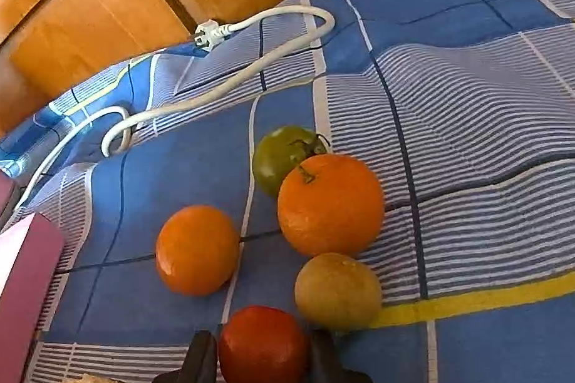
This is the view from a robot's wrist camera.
To grasp the yellowish fruit at (x=337, y=290), the gripper must open about 3 centimetres.
The yellowish fruit at (x=337, y=290) and the green tomato at (x=284, y=159) sit about 7 centimetres from each other.
The distance from the red tomato at (x=264, y=353) to the blue checked cloth at (x=552, y=365) is 9 centimetres.
Measured from the camera, the red tomato at (x=264, y=353) is 11 centimetres away.
